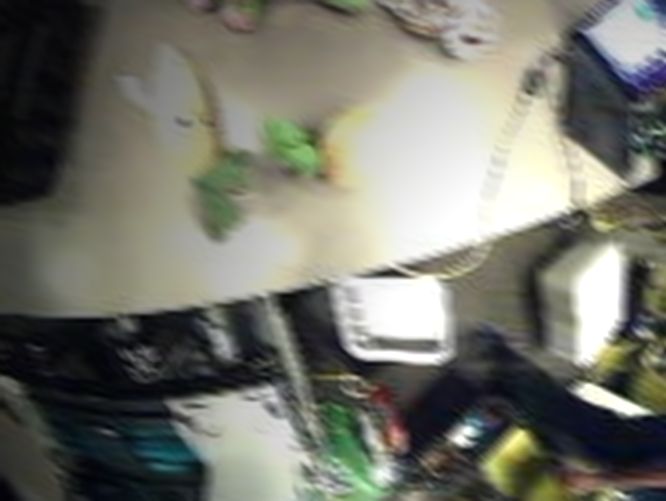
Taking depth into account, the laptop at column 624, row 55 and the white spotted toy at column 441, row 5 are 0.56 meters apart.
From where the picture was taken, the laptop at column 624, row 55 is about 0.26 meters away.
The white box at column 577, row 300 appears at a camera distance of 0.94 meters.
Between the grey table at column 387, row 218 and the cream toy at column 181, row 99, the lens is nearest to the cream toy.
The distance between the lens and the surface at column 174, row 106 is 0.22 meters.
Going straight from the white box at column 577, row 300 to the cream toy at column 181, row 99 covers 1.52 meters.
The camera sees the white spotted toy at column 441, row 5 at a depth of 0.22 meters.
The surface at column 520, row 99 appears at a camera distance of 0.33 meters.
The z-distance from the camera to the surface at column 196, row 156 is 0.24 meters.
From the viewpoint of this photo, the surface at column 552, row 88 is 0.32 meters away.
